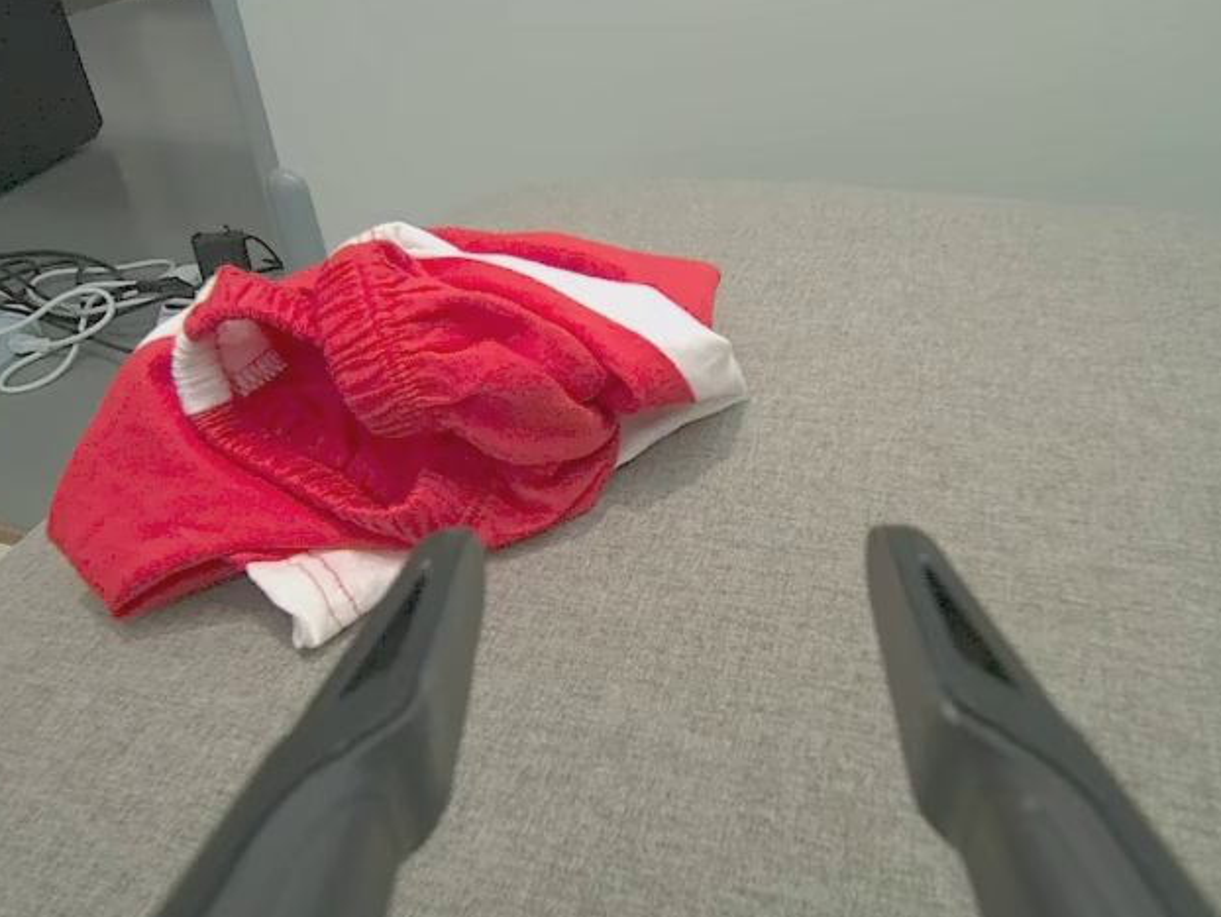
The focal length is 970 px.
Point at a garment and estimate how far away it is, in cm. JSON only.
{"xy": [391, 397], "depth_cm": 21.7}
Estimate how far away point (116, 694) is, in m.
0.224
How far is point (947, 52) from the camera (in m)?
0.670
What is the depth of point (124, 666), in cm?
23.0
